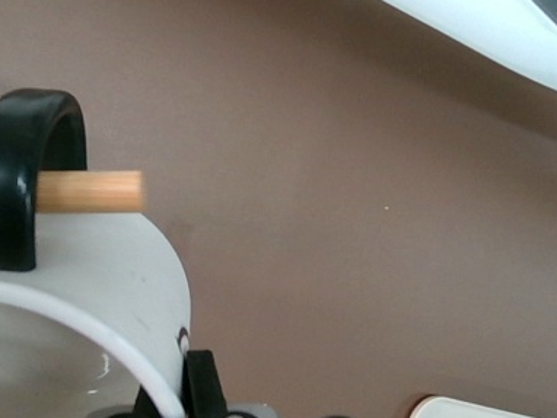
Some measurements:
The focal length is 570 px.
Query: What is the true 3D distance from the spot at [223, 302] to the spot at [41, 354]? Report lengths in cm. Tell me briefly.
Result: distance from the spot at [223, 302] to the spot at [41, 354] is roughly 30.5 centimeters
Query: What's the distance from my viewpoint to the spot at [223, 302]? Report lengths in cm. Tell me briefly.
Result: The camera sees the spot at [223, 302] at a depth of 50.3 centimeters.
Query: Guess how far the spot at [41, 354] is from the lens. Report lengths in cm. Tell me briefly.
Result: The distance between the lens and the spot at [41, 354] is 20.2 centimeters.
